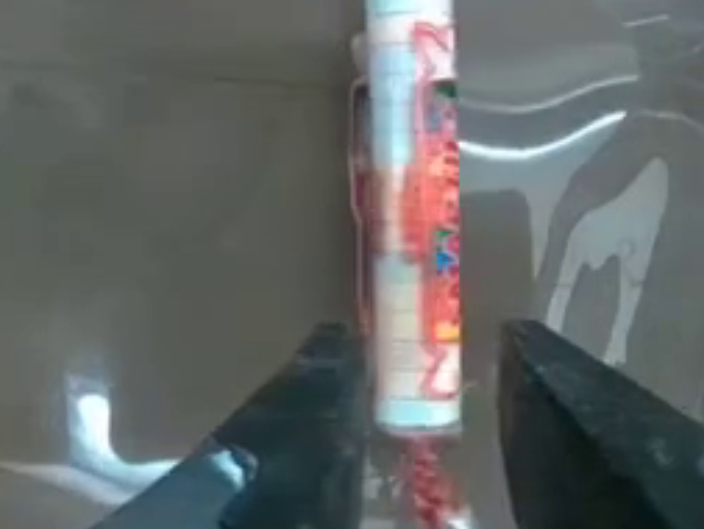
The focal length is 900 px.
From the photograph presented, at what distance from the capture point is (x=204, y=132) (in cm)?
13.1

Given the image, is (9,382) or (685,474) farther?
(9,382)

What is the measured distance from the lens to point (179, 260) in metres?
0.133

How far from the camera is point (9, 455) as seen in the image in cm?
13.5

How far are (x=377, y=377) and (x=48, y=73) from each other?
0.063 meters

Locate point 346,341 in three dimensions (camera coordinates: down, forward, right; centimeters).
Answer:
(0.8, 9.7, -0.1)

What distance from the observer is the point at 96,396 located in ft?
0.443

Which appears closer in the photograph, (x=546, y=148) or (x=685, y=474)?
(x=685, y=474)

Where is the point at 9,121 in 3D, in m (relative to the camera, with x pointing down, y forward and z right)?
(-0.020, 0.127, -0.048)

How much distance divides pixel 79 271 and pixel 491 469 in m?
0.070

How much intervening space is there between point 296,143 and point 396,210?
0.070ft

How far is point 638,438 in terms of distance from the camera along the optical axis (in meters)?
0.076

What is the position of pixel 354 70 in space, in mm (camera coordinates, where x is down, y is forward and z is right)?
(-29, 133, 0)

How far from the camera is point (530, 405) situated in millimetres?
93

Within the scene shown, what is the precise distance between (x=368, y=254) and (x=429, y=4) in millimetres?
35

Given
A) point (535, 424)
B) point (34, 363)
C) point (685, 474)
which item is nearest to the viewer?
point (685, 474)

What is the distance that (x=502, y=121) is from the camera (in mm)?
137

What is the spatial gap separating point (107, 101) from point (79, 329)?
0.033 meters

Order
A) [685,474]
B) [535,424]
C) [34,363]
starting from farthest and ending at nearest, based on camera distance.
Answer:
[34,363], [535,424], [685,474]

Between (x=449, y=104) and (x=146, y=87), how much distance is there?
43mm

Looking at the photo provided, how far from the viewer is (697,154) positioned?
141 millimetres

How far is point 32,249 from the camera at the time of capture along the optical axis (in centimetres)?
13.0
